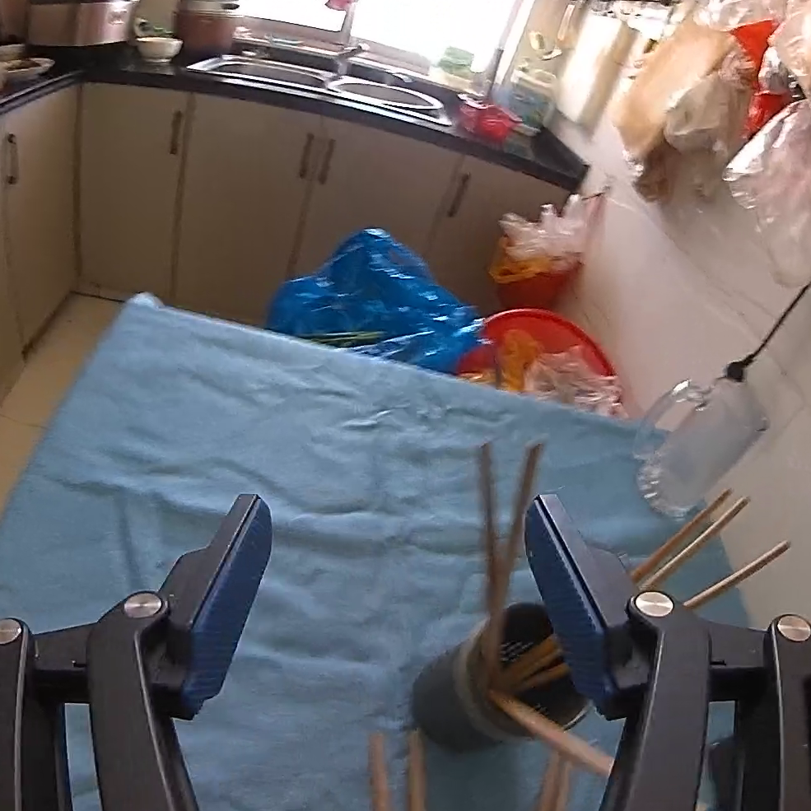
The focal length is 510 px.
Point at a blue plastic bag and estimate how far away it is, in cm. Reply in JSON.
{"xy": [373, 301], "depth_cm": 85.6}
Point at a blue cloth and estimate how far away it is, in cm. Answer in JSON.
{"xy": [186, 412], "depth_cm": 40.8}
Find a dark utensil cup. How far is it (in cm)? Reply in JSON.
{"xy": [451, 710], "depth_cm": 24.0}
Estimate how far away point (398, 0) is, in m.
1.436
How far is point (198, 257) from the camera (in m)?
1.415
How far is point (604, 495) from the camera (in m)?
0.496
